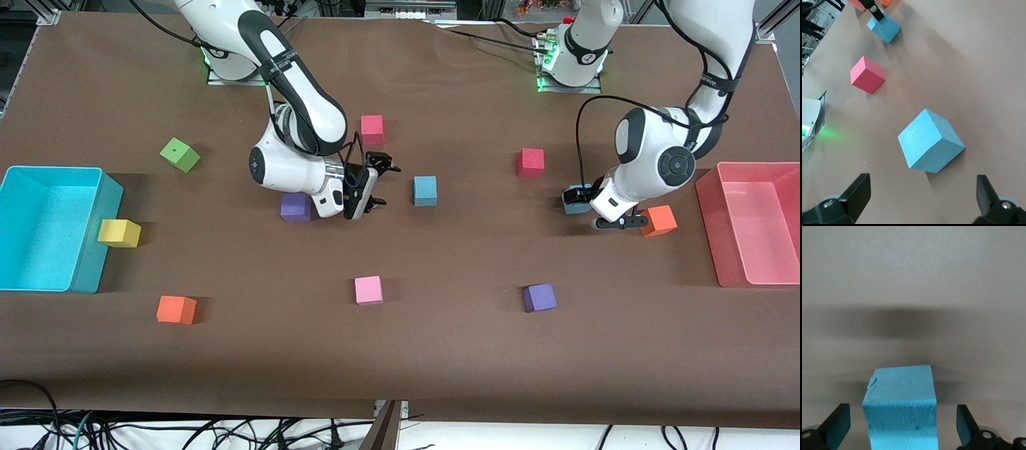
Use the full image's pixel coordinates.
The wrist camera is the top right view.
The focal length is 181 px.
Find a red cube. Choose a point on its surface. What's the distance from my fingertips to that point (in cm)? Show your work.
Where the fingertips would meet: pixel (925, 178), depth ≈ 16.4 cm
Red cube: pixel (868, 74), depth ≈ 44.3 cm
Ahead = object depth − fingertip depth = 44.3 − 16.4 = 27.9 cm
Right of the fingertips ≈ -15.9 cm
Down from the fingertips ≈ -15.3 cm
Distance = √(ahead² + right² + down²) = √(27.9² + (-15.9)² + (-15.3)²) = 35.6 cm
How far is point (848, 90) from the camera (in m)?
0.59
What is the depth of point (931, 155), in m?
0.24
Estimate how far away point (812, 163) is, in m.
0.56
